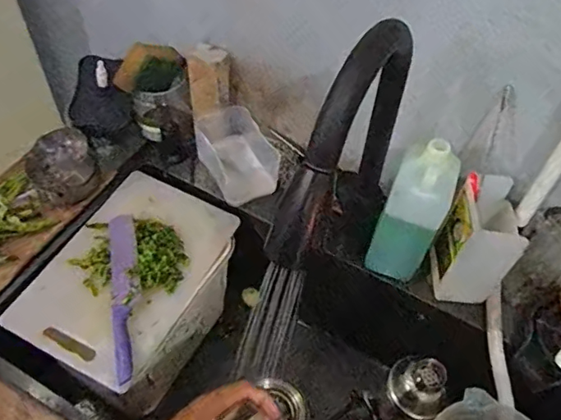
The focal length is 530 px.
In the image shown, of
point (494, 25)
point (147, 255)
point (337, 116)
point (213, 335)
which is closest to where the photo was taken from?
point (337, 116)

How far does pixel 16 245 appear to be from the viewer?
744 mm

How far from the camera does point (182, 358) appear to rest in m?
0.912

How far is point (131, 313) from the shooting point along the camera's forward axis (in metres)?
0.691

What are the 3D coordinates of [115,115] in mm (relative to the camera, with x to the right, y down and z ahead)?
(-275, -158, 882)

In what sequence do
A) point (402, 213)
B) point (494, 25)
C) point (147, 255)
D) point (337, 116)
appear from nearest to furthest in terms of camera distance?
point (337, 116) → point (494, 25) → point (402, 213) → point (147, 255)

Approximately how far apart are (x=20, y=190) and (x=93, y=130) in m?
0.144

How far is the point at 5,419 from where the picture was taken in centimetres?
61.0

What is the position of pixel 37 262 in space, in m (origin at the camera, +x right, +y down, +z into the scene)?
(-0.340, 0.073, 0.738)

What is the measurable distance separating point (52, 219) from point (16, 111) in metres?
0.165

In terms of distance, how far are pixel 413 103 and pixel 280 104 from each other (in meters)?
0.217

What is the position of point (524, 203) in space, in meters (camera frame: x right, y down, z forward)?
(0.308, -0.008, 0.672)

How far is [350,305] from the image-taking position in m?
0.920

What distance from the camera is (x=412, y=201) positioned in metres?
0.634

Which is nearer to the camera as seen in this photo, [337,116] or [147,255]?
[337,116]

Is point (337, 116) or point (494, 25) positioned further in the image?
point (494, 25)

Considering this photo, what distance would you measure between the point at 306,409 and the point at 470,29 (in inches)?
23.93

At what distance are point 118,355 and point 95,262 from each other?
0.143 metres

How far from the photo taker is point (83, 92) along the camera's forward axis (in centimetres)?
83.0

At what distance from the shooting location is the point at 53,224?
0.771 metres

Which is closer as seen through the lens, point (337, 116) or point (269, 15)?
point (337, 116)

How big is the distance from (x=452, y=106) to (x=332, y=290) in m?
0.389

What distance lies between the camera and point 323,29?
0.764 metres
